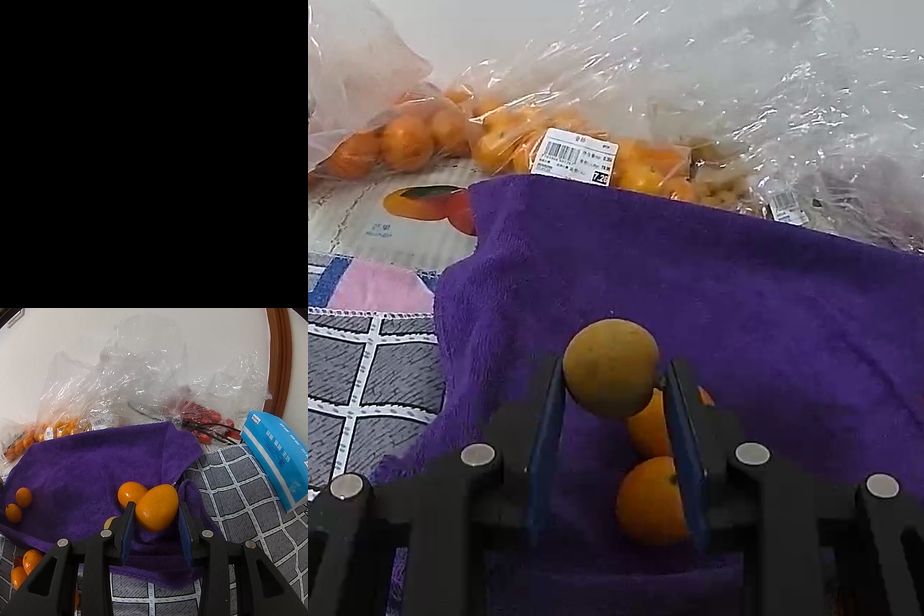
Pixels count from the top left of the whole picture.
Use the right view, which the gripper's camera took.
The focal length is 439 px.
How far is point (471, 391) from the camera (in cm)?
13.4
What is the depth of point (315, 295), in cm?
18.1
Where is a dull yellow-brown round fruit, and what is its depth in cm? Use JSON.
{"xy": [611, 366], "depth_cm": 10.6}
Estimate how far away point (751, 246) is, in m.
0.269
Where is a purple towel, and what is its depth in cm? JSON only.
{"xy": [727, 292], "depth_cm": 25.5}
